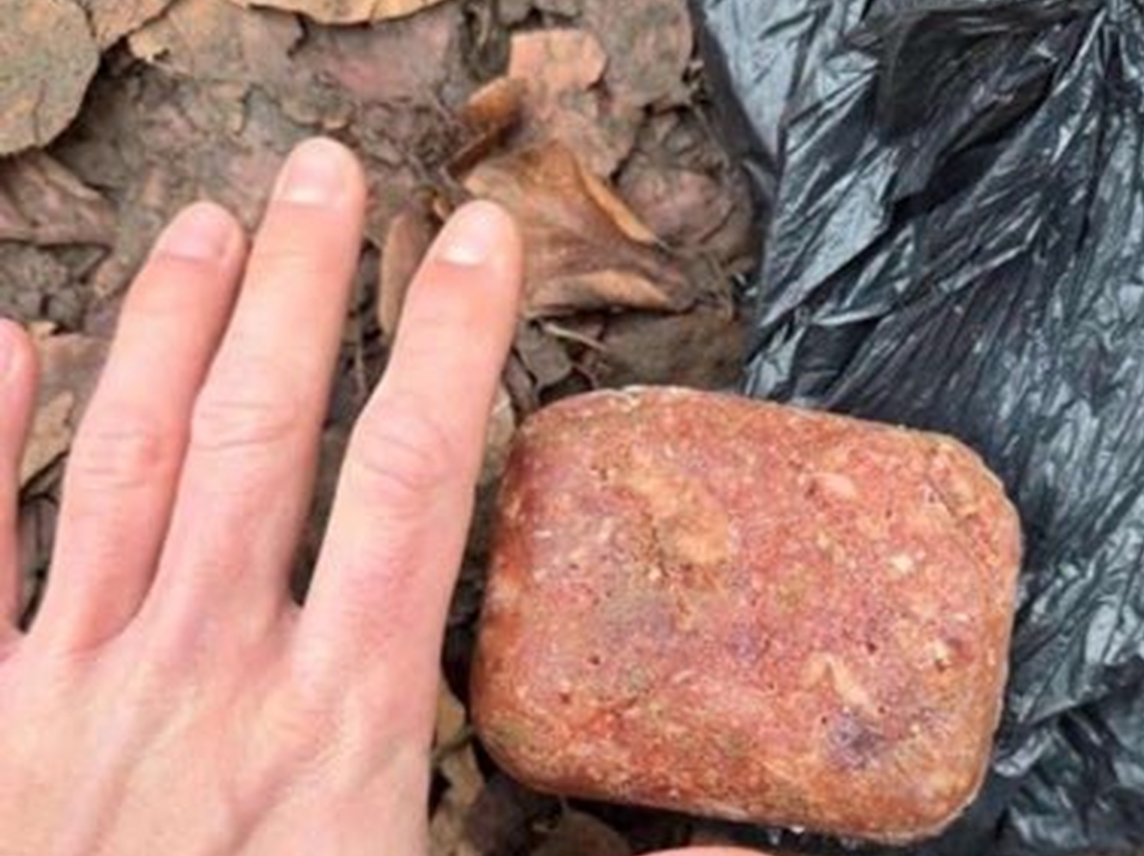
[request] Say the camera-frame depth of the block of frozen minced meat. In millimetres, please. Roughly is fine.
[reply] 410 mm, roughly.
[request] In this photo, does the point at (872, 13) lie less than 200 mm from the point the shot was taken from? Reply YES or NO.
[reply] NO
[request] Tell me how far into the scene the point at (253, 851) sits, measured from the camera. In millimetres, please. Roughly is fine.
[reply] Somewhere near 401 mm.
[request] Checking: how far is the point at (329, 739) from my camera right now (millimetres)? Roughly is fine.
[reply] 400 mm from the camera.
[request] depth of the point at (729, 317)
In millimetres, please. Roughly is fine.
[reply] Somewhere near 466 mm.
